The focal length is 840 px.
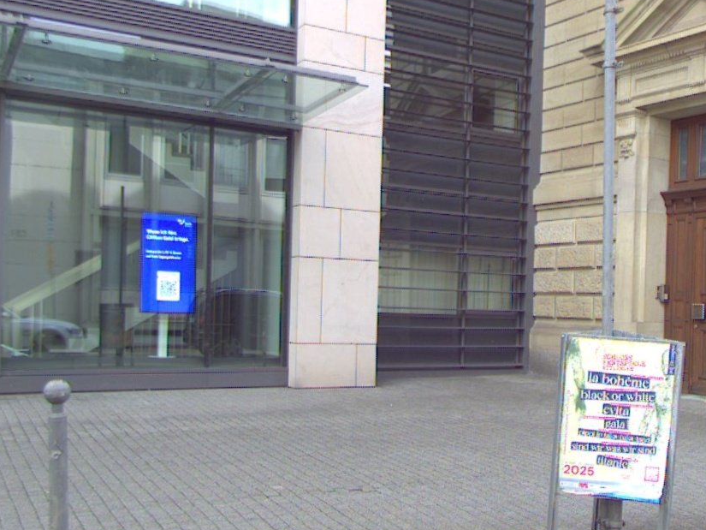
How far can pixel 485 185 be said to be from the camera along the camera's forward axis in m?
14.0

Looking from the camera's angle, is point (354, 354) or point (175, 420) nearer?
point (175, 420)

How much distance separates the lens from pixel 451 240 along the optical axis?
13.7 m

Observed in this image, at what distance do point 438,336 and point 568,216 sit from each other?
109 inches

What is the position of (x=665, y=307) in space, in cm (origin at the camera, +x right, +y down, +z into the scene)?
(469, 62, 1234)

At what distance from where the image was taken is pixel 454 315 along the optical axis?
13.7m

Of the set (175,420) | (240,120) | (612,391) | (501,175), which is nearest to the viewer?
(612,391)

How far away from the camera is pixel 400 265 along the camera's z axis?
549 inches

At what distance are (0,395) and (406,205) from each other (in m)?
6.48

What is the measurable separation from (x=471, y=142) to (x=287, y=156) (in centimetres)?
372

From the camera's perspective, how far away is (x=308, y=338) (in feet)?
37.3

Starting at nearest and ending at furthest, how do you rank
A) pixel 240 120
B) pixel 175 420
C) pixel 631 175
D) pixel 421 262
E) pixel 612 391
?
pixel 612 391, pixel 175 420, pixel 240 120, pixel 631 175, pixel 421 262

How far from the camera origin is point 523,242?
14080mm

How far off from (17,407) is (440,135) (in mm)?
7671

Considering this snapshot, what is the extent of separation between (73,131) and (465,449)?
25415 mm

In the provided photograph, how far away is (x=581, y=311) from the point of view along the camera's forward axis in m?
13.1

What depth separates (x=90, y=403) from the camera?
8982 millimetres

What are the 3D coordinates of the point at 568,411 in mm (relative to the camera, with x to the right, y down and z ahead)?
(1222, 791, 4642)

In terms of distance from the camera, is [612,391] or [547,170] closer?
[612,391]

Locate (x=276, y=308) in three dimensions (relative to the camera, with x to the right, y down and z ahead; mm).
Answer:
(-1025, 584, 11666)

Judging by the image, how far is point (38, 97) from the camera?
10406 mm

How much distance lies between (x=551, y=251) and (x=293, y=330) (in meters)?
4.85

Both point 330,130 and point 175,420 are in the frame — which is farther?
point 330,130
